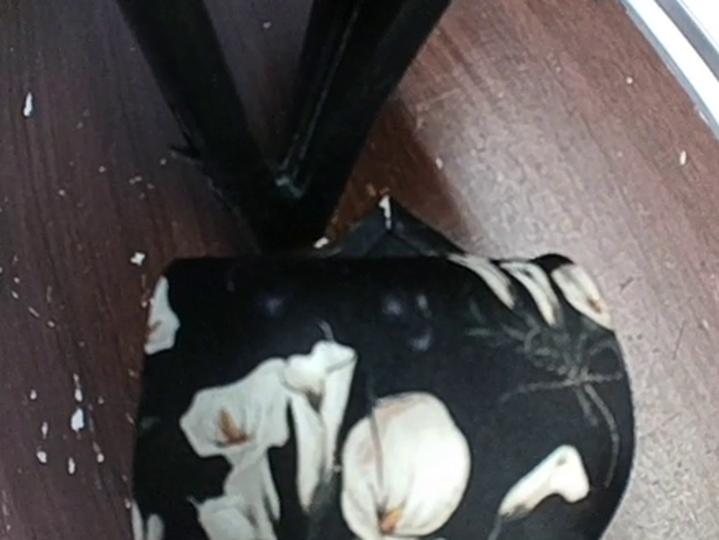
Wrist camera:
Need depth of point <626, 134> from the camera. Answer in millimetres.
129 millimetres from the camera.
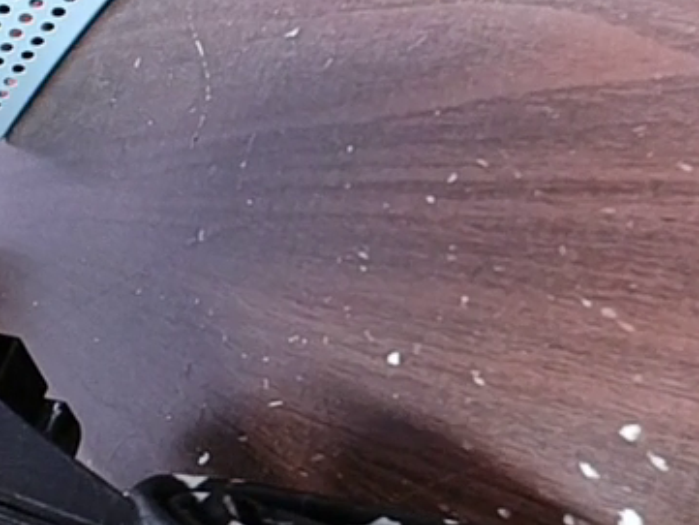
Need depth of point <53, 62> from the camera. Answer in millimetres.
390 millimetres from the camera.
